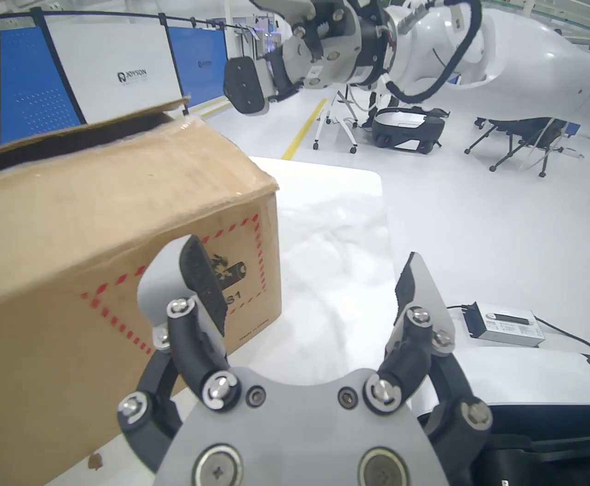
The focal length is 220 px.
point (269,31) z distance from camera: 4.49m
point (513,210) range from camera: 1.58m
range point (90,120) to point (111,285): 2.72m
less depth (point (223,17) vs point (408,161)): point (408,161)
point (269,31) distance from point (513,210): 5.68m
